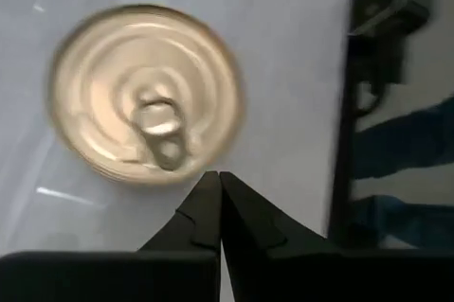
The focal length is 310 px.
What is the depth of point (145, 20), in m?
0.143
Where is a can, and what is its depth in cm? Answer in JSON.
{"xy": [147, 104], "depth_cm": 13.6}
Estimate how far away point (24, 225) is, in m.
0.152
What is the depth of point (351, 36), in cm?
21.6
